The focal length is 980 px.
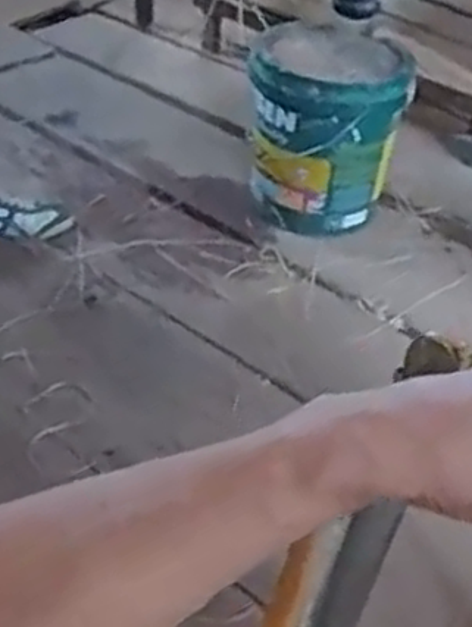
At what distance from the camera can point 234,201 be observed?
1.93m

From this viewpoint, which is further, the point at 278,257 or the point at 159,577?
the point at 278,257

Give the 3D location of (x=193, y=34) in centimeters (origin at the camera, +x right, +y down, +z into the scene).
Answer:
(-11.7, -76.2, 262.2)

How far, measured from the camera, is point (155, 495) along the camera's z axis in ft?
1.28

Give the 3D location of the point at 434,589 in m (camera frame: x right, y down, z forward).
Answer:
(0.251, 0.347, 1.250)

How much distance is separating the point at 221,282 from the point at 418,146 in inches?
26.04

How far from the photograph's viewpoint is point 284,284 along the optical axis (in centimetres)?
178.7

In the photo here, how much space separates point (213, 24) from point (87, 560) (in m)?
2.21

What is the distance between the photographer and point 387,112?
169.8 cm

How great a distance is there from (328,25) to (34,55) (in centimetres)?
100.4

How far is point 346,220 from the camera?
6.127 ft

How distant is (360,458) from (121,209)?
1.58m

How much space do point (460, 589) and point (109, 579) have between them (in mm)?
975

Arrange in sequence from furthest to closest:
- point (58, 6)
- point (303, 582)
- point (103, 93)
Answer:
point (58, 6), point (103, 93), point (303, 582)

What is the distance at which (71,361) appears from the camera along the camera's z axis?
162.2 cm

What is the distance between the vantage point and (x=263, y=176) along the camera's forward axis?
188.2 cm

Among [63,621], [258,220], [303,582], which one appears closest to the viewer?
[63,621]

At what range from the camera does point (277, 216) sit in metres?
1.89

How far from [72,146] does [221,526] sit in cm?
186.9

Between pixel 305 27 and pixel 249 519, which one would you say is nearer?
pixel 249 519

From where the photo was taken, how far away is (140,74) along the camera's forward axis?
102.62 inches

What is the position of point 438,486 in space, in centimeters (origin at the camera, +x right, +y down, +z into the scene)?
(7.9, 6.7, 38.2)

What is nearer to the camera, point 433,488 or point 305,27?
point 433,488
